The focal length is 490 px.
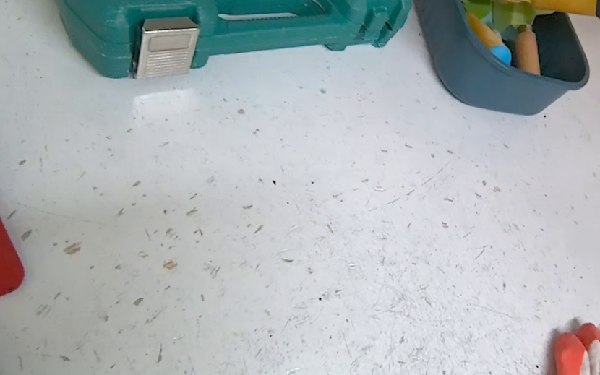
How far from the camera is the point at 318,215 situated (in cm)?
33.4

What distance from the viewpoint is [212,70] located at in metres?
0.362

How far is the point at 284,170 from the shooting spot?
1.123 feet

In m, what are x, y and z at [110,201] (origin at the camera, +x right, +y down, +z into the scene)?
(-0.098, 0.008, 0.297)

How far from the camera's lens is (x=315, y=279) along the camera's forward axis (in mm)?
312

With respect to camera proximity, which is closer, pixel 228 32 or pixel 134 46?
pixel 134 46

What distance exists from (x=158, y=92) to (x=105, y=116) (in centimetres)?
3.5

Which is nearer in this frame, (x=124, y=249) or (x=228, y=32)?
(x=124, y=249)

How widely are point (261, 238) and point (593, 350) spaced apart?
0.259 meters

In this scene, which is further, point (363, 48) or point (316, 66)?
point (363, 48)

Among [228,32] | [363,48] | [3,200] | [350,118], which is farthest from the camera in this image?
[363,48]

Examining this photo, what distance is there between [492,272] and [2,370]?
299 mm

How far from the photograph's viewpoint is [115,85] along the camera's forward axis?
1.090 feet

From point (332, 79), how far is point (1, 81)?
0.206 meters

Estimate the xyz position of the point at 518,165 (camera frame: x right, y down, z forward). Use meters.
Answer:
(0.210, -0.020, 0.431)

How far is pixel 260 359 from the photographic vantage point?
0.917 ft

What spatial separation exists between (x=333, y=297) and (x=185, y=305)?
85mm

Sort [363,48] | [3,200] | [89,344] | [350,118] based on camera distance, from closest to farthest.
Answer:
[89,344] < [3,200] < [350,118] < [363,48]

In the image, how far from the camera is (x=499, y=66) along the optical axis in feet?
1.273

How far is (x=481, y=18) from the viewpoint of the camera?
0.459 m

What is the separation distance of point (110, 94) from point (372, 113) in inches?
7.19

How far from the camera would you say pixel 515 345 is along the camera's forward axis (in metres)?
0.336

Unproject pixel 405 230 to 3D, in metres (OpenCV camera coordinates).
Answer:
(0.079, 0.030, 0.352)
